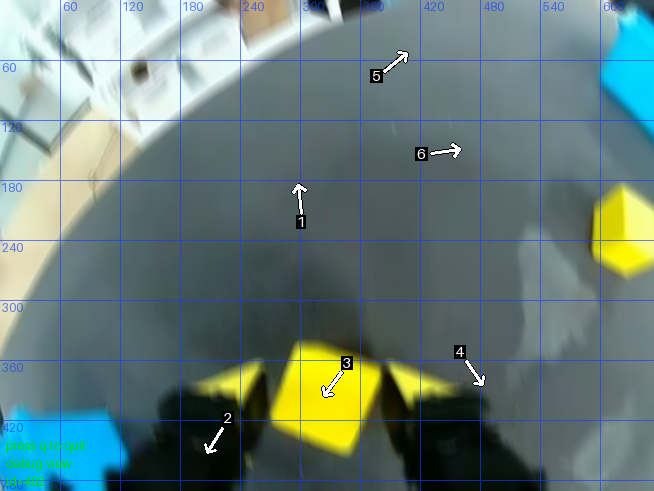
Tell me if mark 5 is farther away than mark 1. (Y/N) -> Y
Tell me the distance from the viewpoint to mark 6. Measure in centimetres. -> 13.9 centimeters
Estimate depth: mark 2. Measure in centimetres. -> 5.7 centimeters
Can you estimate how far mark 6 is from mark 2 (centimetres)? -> 16.8 centimeters
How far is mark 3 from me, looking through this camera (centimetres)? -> 8.6 centimeters
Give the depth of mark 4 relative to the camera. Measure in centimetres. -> 10.1 centimeters
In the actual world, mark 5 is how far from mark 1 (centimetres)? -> 13.1 centimeters
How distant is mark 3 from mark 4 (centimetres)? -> 7.0 centimeters
